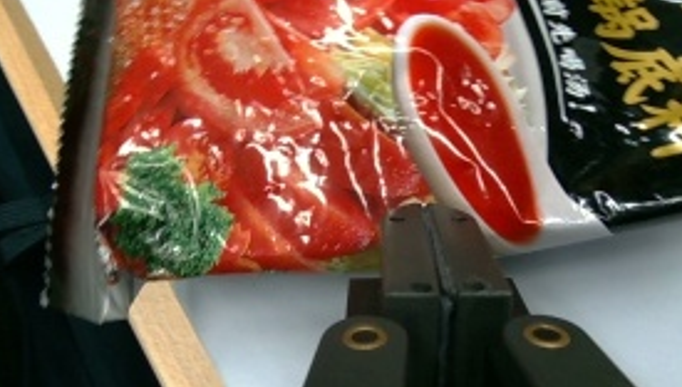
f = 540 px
range to pixel [497, 95] (cm): 13.3
pixel [316, 88] z distance from camera (cm): 13.0
viewer distance to pixel [338, 202] (cm): 11.7
depth gap pixel [457, 88] vs pixel [420, 331] (cm): 5.6
pixel [497, 95]–pixel [338, 202] distance (cm): 5.0
depth order pixel [358, 182] vs pixel [514, 321] - farther: pixel [358, 182]
3D dist pixel [514, 321] to pixel [420, 331] (cm): 1.3
